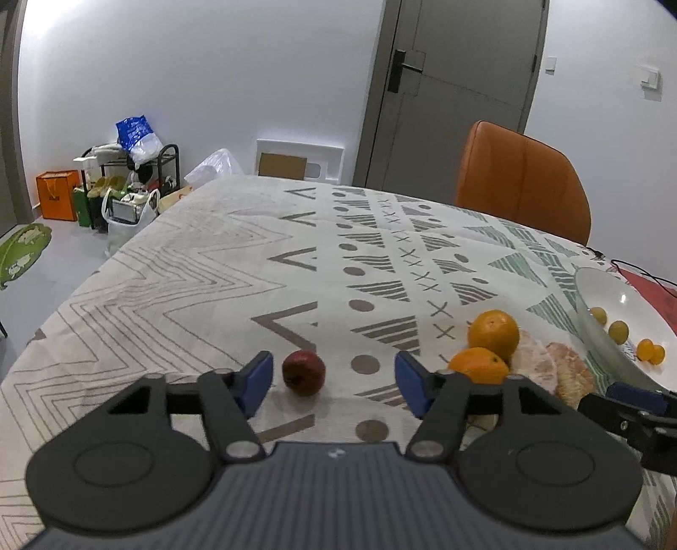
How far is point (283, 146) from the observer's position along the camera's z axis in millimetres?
1489

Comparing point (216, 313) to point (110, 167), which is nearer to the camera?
point (216, 313)

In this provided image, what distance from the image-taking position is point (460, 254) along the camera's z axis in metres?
0.331

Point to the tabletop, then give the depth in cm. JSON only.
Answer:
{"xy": [203, 271], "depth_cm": 23.9}

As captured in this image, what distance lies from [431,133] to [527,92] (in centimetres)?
64.4

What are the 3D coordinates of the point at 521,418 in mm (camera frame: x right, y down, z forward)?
(46, 34, 64)

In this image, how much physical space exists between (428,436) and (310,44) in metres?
1.661

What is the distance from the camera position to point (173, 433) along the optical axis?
59 millimetres

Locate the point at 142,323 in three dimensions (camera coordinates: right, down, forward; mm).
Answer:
(-131, 27, 183)

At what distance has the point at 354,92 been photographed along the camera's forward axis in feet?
4.449

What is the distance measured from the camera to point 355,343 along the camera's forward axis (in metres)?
0.203

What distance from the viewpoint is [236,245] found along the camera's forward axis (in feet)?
0.918

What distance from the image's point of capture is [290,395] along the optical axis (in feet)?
0.544

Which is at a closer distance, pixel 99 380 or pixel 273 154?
pixel 99 380

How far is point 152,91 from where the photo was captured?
128.8 centimetres

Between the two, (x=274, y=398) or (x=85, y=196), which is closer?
(x=274, y=398)

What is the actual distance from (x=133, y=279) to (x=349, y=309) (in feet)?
0.571

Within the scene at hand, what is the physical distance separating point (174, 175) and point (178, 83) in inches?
21.15
